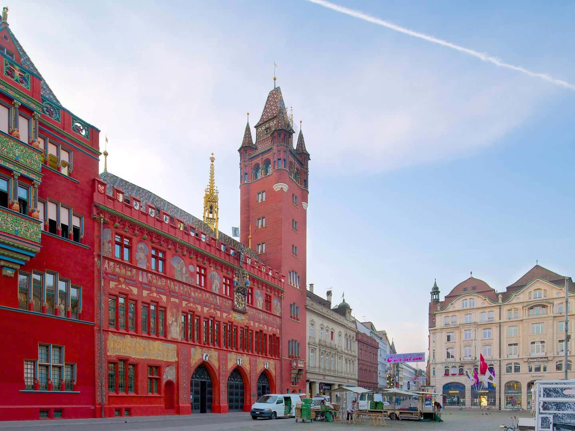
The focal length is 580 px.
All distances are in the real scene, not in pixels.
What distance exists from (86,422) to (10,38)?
17704 mm

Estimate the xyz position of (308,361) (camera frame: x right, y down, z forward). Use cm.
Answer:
(220, 1525, 6088)

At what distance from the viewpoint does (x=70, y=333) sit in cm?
2726

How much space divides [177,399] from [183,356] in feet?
8.72

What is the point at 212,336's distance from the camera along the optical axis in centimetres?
4079

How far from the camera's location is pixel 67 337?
27073 millimetres

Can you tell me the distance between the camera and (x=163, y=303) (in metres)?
35.2

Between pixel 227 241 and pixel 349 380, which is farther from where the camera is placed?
pixel 349 380

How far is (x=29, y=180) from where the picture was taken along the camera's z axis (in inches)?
982

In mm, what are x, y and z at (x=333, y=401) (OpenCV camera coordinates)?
(4929, 20184, 63425)

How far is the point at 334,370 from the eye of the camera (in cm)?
7021

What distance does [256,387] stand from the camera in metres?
47.2

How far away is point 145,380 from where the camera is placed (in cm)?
3259

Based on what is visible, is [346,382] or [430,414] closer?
[430,414]

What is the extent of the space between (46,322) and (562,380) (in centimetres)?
2062

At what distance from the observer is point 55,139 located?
92.2ft

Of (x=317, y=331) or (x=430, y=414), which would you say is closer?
(x=430, y=414)

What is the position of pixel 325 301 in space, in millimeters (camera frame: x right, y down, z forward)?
(4945, 11224, 76311)

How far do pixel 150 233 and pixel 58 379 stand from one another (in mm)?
10811

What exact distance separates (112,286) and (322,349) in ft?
127

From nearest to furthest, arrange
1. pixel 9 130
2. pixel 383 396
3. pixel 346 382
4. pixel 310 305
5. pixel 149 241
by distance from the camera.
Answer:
pixel 9 130, pixel 149 241, pixel 383 396, pixel 310 305, pixel 346 382

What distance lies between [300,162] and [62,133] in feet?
121

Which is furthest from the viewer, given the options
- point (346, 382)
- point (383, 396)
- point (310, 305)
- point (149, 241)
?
point (346, 382)
